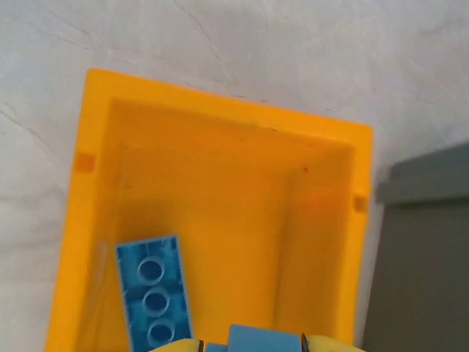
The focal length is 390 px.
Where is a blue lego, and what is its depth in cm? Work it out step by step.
Position in the image: (150, 264)
Endpoints: (124, 300), (185, 290)
Apparent span = √((185 - 124)² + (300 - 290)²) = 62 px
True span ≈ 3.0 cm
Depth = focal length × true span / apparent span = 390 × 3.0 / 62 = 18.9 cm
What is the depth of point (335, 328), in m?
0.16
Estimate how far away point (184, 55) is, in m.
0.23
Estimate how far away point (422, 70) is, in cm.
26.8
